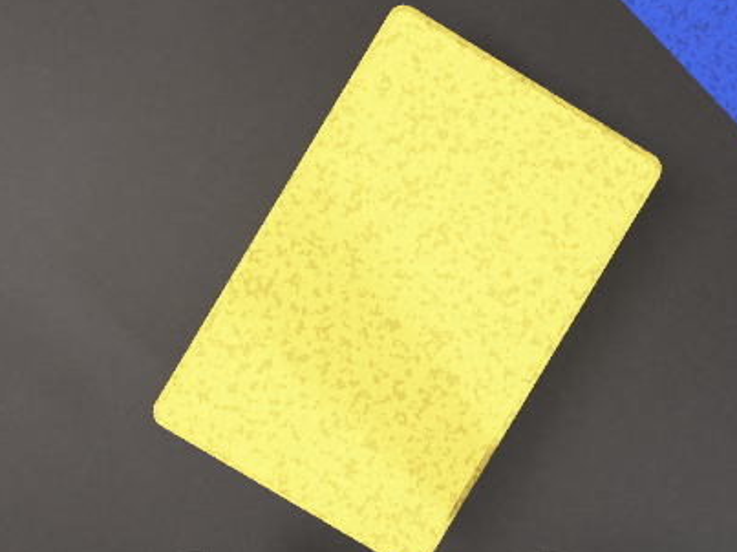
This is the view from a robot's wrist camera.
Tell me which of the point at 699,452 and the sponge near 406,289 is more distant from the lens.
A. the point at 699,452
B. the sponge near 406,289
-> A
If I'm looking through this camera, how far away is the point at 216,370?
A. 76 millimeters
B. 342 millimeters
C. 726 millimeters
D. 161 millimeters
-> D
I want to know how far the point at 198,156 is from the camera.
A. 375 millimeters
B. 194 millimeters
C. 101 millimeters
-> B
